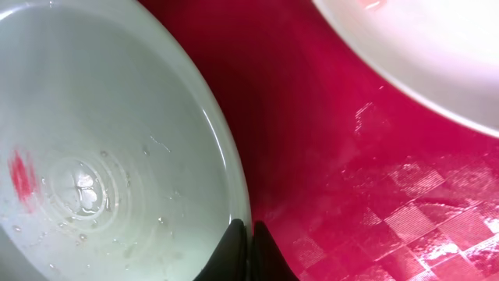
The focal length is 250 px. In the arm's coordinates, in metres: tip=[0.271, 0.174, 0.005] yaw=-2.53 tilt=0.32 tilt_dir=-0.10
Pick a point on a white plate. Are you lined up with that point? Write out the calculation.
White plate: at (123, 196)
Spot straight below the gripper: (254, 215)
Error right in the image ≈ -0.062 m
Error up in the image ≈ 0.003 m
Image right, in the arm's axes = (cos(yaw), sin(yaw)) = (cos(-2.53), sin(-2.53)) = (-0.819, -0.574)
Image up, in the arm's axes = (-sin(yaw), cos(yaw)) = (0.574, -0.819)
Move = error right · image right + error up · image up = -0.062 · (-0.819, -0.574) + 0.003 · (0.574, -0.819) = (0.052, 0.033) m
Goal = tip + move = (0.271, 0.174) + (0.052, 0.033) = (0.323, 0.207) m
Distance to move = √(0.052² + 0.033²) = 0.062 m
Lined up (within 0.02 m)? 0.062 ≥ 0.02, so no
